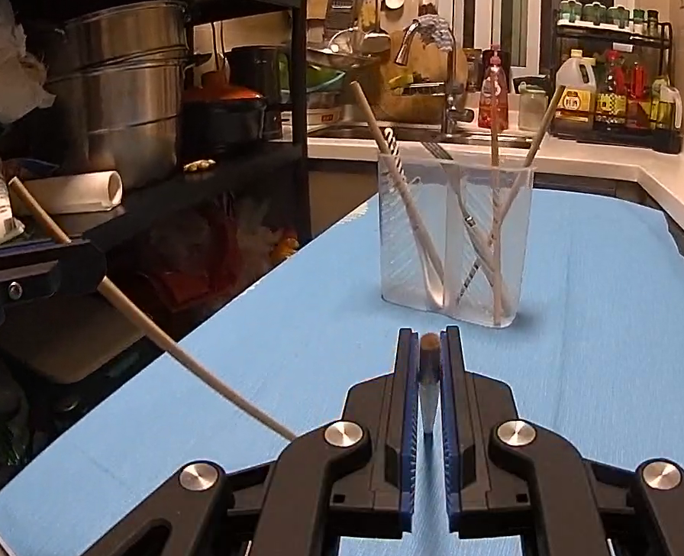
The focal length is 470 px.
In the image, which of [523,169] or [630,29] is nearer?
[523,169]

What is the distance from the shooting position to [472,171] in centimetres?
39.3

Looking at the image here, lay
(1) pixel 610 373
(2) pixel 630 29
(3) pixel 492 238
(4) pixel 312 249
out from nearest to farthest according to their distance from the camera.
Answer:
(1) pixel 610 373 < (3) pixel 492 238 < (4) pixel 312 249 < (2) pixel 630 29

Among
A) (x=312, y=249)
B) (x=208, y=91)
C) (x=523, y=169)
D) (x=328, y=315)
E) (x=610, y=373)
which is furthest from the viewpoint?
(x=208, y=91)

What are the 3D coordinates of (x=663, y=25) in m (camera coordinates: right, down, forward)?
(0.993, -0.793, 1.062)

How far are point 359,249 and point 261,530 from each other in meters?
0.56

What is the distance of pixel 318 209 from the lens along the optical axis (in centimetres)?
121.1

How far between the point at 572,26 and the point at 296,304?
4.126 ft

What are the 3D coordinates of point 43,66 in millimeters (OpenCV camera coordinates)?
(-461, -289, 541)

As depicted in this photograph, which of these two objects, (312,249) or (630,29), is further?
(630,29)

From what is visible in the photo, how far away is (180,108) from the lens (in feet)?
2.58

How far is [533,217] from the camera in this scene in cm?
68.6

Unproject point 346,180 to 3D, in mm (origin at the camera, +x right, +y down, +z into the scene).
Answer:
(8, -240, 1149)

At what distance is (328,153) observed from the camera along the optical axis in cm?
113.6

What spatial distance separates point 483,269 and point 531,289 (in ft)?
0.33

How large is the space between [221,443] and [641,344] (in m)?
0.37

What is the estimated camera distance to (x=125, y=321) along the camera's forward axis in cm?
77.2

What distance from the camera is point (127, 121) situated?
686 millimetres

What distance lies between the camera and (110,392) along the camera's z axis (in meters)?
0.68

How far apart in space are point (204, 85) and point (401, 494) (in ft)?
3.43

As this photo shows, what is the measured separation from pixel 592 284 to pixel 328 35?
56.00 inches

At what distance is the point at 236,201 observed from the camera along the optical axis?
1178 millimetres
